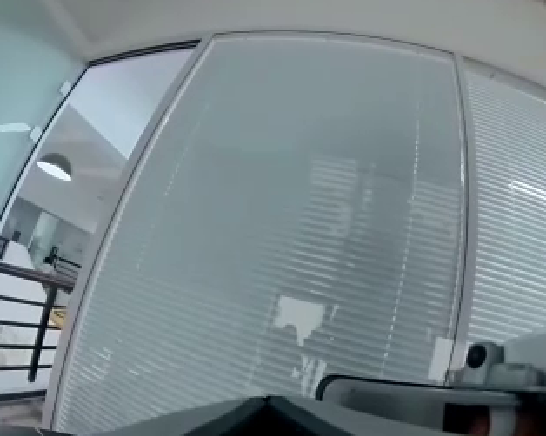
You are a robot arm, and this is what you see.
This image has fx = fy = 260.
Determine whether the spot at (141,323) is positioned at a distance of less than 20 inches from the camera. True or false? False.
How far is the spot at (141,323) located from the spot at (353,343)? 24.0 inches.
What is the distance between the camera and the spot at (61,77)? 51.8 inches.
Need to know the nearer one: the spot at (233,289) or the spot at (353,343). The spot at (353,343).
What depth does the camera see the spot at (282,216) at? 29.9 inches.
